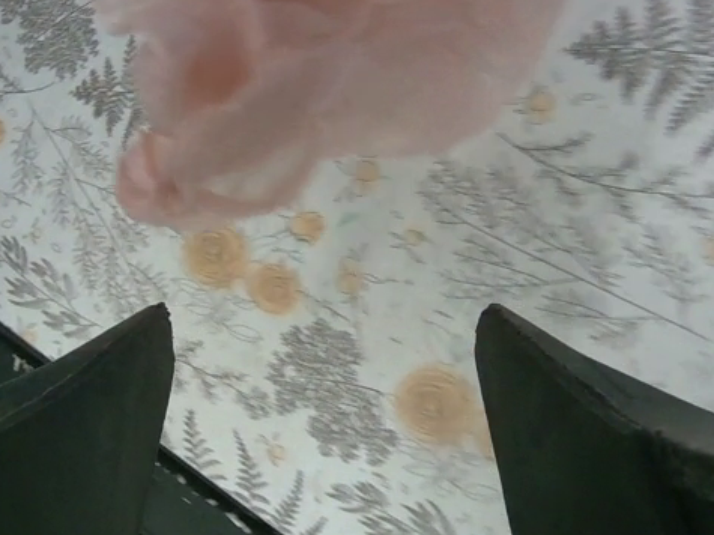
the surface at x=17, y=514 range from camera - 0.07 m
the surface at x=334, y=441 z distance from camera - 0.36 m
the surface at x=200, y=199 depth estimate - 0.36 m
